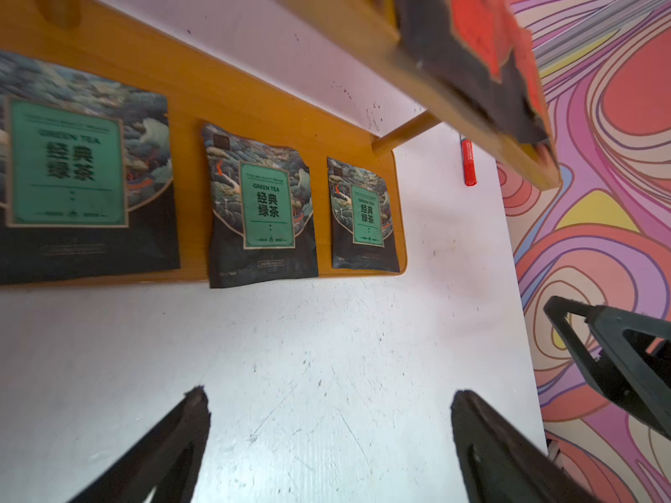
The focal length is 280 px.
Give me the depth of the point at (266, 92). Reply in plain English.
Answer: It's roughly 205 mm from the lens.
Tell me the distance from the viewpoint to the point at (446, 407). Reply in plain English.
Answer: Its depth is about 310 mm.
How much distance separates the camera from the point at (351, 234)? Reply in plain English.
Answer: I'd say 233 mm.
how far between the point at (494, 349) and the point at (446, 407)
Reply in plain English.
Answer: I'd say 164 mm.
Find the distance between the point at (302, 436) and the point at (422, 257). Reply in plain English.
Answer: 218 mm or so.
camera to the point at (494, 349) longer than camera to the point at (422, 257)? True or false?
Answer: true
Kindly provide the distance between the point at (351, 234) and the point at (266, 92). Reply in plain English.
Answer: It's about 119 mm.
